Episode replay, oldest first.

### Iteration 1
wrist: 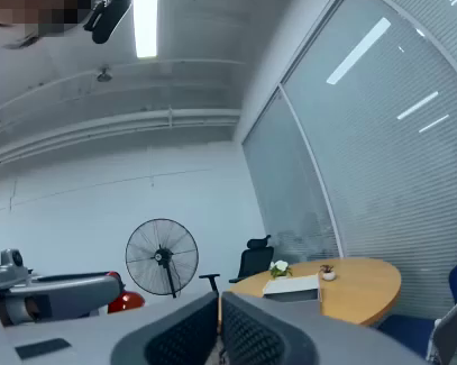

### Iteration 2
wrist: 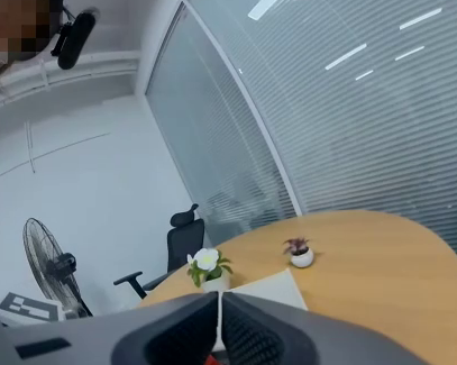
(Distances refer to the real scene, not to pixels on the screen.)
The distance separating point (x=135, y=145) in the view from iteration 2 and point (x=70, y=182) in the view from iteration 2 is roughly 2.5 ft.
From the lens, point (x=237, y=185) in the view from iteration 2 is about 3.9 ft away.
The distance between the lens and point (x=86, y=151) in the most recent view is 4.8 ft.
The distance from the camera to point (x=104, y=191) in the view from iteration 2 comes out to 4.7 ft.
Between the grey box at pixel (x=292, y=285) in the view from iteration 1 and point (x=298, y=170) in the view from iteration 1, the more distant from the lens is point (x=298, y=170) in the view from iteration 1.
